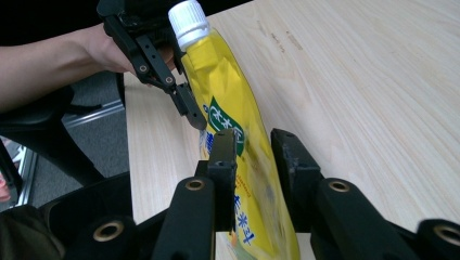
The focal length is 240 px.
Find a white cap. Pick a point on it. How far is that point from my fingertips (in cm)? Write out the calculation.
Where the fingertips would meet: pixel (248, 143), depth: about 11.2 cm
White cap: pixel (187, 17), depth: about 13.4 cm
Ahead = object depth - fingertip depth = 13.4 - 11.2 = 2.2 cm
Right of the fingertips: about -3.3 cm
Down from the fingertips: about -7.1 cm
Distance = sqrt(ahead^2 + right^2 + down^2) = sqrt(2.2^2 + (-3.3)^2 + (-7.1)^2) = 8.1 cm
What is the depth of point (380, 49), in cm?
33.6
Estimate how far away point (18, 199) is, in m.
1.069
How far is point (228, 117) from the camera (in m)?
0.120
